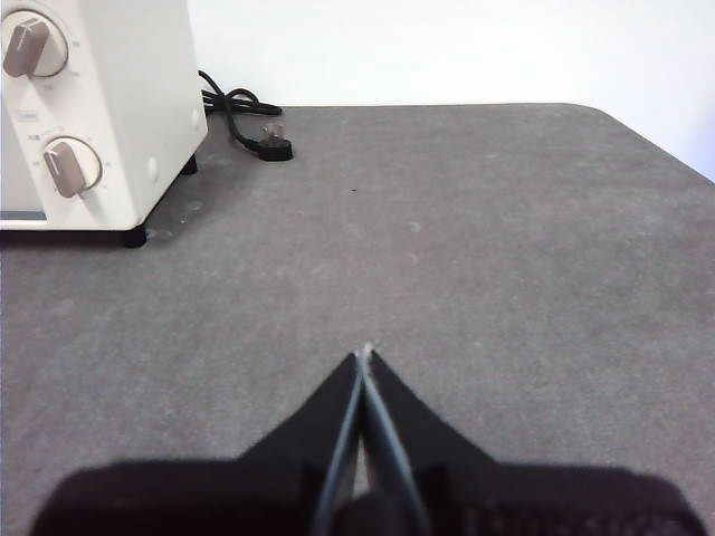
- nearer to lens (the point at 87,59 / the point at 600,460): point at 600,460
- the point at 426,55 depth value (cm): 71
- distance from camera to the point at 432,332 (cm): 32
